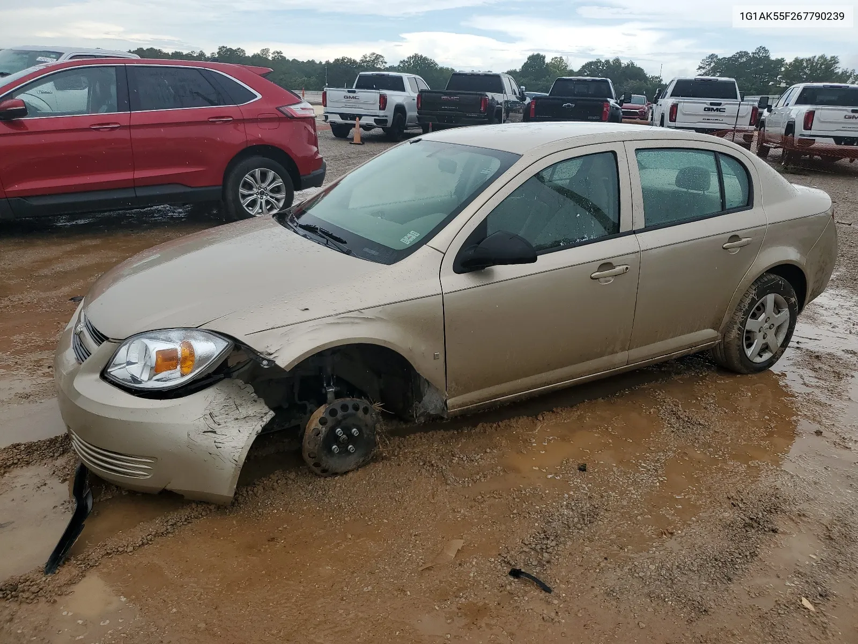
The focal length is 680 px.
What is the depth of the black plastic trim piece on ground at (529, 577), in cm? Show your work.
Opposite edges: (509, 570), (552, 589)
True size ≈ 18.4 cm
Size in pixels = √((552 - 509)² + (589 - 570)²) = 47 px
Distance = focal length · true size / size in pixels = 680 · 18.4 / 47 = 266.2 cm
